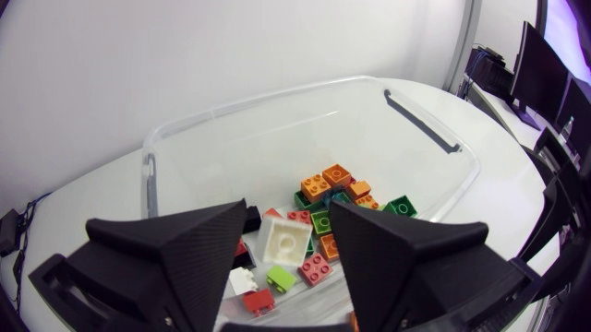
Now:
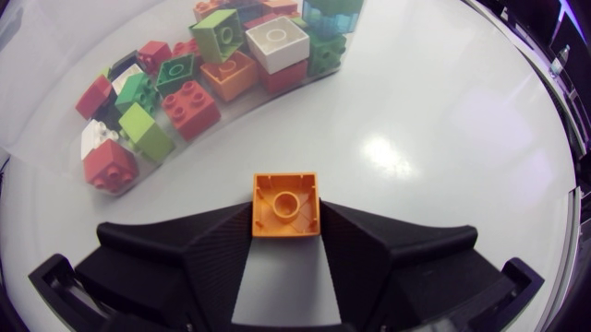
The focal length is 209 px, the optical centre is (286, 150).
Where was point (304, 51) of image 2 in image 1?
hidden
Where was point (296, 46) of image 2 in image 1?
hidden
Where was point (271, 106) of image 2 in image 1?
hidden
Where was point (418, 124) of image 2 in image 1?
hidden
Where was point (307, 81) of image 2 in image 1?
hidden
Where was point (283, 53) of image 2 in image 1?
hidden
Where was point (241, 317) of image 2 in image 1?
out of view
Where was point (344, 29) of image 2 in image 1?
hidden
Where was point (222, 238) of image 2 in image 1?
on the gripper
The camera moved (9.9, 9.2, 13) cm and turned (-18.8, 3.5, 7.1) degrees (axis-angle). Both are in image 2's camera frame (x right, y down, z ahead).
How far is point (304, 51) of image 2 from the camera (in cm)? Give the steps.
Same point in image 1: hidden, so can't triangulate
Depth by eye ≈ 12.5 cm
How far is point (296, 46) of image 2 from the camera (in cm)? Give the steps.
Same point in image 1: hidden, so can't triangulate
Depth by eye ≈ 11.8 cm
